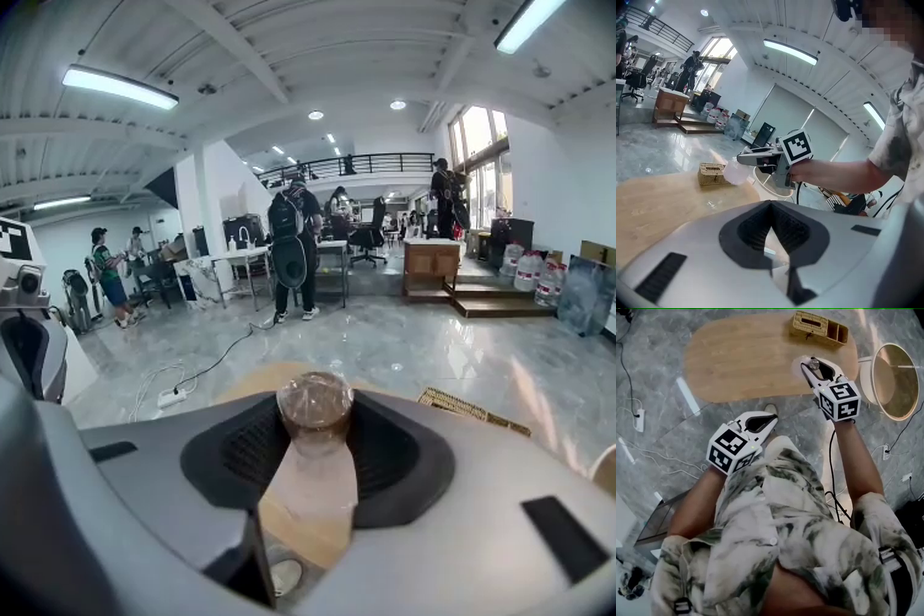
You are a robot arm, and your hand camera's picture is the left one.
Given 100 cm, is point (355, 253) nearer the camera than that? no
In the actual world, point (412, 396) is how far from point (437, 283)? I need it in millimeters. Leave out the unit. 1893
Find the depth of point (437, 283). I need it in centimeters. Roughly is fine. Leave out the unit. 224
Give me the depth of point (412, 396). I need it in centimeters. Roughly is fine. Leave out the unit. 103
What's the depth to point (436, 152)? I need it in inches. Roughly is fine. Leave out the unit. 198
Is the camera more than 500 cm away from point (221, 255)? no
